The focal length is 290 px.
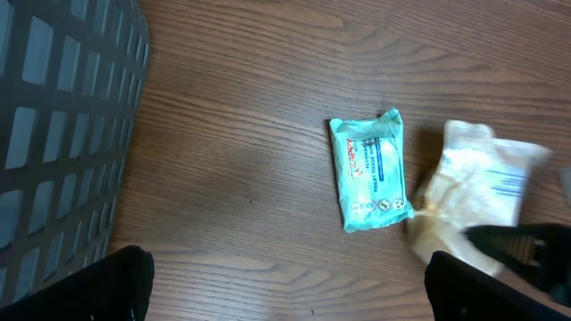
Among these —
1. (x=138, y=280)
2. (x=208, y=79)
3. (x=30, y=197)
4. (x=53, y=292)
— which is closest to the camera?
(x=53, y=292)

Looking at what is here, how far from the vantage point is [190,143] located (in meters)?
0.312

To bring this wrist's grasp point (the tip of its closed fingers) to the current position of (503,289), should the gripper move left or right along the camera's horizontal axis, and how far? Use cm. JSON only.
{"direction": "right", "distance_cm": 5.2}

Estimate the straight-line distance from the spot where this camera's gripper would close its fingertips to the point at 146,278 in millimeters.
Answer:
48

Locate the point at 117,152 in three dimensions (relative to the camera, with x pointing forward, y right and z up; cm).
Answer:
(26.0, -15.3, 0.8)

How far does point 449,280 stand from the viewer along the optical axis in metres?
0.083

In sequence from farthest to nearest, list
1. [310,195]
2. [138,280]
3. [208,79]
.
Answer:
1. [310,195]
2. [208,79]
3. [138,280]

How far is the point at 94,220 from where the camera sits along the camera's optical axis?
0.767 feet

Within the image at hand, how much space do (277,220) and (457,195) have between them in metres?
0.200

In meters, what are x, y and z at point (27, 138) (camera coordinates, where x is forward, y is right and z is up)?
(0.123, -0.112, 0.010)

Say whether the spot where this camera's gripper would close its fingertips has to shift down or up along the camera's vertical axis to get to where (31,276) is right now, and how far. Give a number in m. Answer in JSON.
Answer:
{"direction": "down", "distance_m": 0.027}

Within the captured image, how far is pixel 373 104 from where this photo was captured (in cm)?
33.0

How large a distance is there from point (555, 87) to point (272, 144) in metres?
0.355

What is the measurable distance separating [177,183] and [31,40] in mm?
214

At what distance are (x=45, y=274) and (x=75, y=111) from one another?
9.6 cm

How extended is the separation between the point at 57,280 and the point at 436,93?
390mm

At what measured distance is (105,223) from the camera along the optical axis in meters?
0.271

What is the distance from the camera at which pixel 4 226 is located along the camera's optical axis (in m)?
0.121

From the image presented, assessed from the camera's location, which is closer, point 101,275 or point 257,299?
point 101,275

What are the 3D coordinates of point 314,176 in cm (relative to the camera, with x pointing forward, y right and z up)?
(33.0, 3.1, -1.6)

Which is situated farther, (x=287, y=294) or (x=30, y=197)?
(x=287, y=294)

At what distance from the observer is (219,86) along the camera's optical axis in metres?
0.310

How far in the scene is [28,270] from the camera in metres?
0.145

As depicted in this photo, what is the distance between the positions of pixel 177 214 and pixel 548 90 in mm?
467

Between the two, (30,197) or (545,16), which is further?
(545,16)

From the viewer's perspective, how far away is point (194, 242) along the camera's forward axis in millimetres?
322

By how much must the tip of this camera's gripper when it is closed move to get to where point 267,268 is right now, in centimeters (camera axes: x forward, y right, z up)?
(23.8, -2.2, -9.0)
